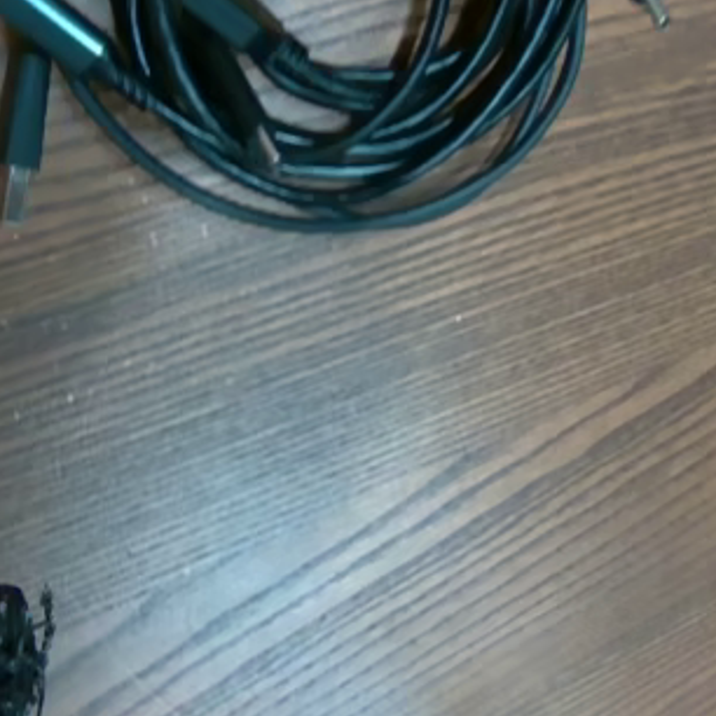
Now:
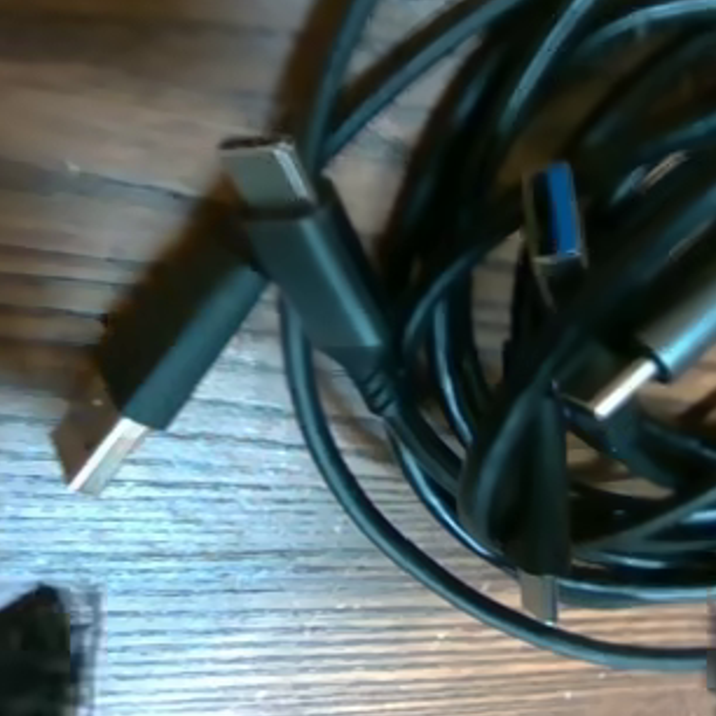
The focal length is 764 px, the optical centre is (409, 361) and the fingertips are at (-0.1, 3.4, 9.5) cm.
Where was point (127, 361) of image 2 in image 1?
[2, 143]
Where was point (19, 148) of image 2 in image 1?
out of view
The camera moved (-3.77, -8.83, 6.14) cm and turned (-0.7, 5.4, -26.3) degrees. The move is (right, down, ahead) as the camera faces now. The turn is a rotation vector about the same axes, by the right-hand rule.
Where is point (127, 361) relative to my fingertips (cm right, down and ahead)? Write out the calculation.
Match in image 1: (2, 143)
Lens distortion: small
Without the rotation = (2, 143) rotated by (0.7, -5.4, 26.3) degrees = (57, -61)
Disparity in y = -61 - 361 = -422 px
Pixels from centre = -61 - 361 = -422 px
Depth = (focal length * move down - pixels from centre * move ahead) / disparity = (764 * (-8.83) - (-422) * 6.14) / (-422) = (-6746.12 - (-2591.08)) / (-422) = -4155.04 / (-422) = 9.8 cm
Right of the camera = (x - centre x) * depth / focal length = (127 - 409) * 9.8 / 764 = -3.6 cm
Down from the camera = (y - centre y) * depth / focal length = (361 - 361) * 9.8 / 764 = 0.0 cm
Offset = (right, down, depth) - fingertips = (-3.6, 0.0, 9.8) - (-0.1, 3.4, 9.5) = (-3.5, -3.4, 0.3) cm
Would the fingertips close on that exact spot? no
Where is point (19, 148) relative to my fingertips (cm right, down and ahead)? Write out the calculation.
Match in image 1: out of view, so can't triangulate
Depth by eye ~ 9.1 cm
Right of the camera = (x - centre x) * depth / focal length = (19 - 409) * 9.1 / 764 = -4.6 cm
Down from the camera = (y - centre y) * depth / focal length = (148 - 361) * 9.1 / 764 = -2.5 cm
Offset = (right, down, depth) - fingertips = (-4.6, -2.5, 9.1) - (-0.1, 3.4, 9.5) = (-4.5, -5.9, -0.4) cm
Would the fingertips close on that exact spot? no
